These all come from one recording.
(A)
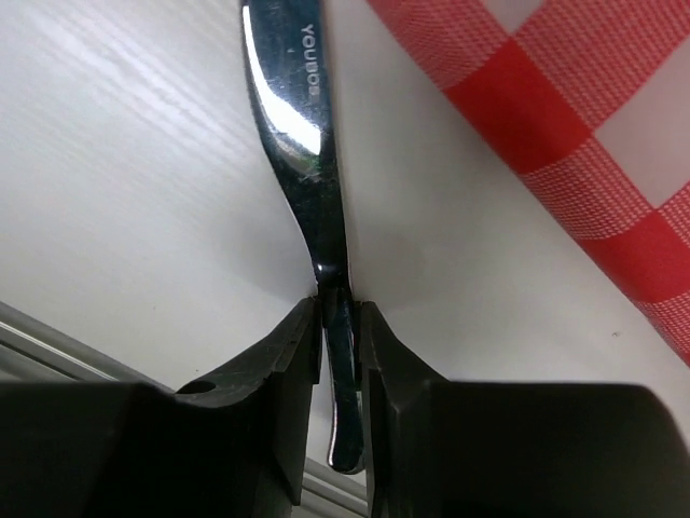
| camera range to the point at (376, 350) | 0.098 m. |
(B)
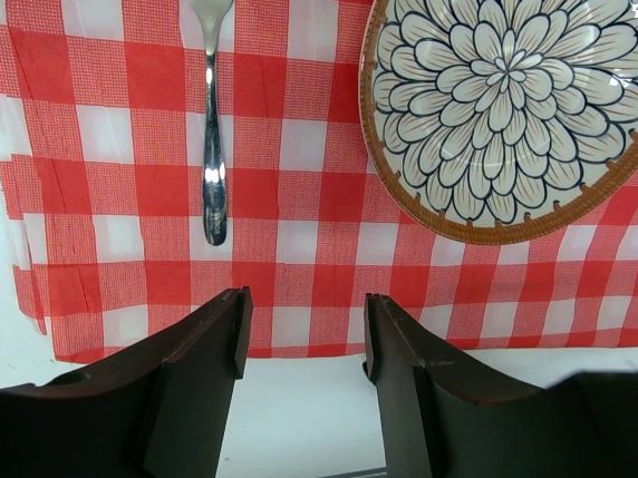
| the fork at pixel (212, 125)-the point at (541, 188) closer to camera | The fork at pixel (212, 125). |
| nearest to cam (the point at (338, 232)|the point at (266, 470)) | The point at (338, 232). |
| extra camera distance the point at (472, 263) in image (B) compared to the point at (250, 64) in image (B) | 0.083 m. |
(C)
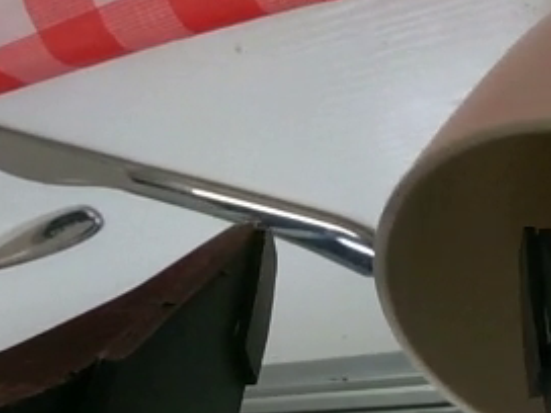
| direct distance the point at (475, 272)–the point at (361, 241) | 0.121 m. |
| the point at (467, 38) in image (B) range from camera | 0.252 m. |
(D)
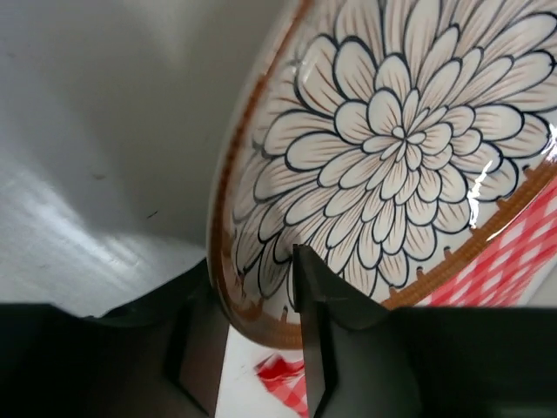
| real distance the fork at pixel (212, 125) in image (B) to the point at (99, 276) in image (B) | 0.120 m. |
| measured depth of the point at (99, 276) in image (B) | 0.274 m. |
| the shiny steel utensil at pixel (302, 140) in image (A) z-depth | 0.116 m. |
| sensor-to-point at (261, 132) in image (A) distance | 0.116 m. |
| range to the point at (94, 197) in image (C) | 0.351 m. |
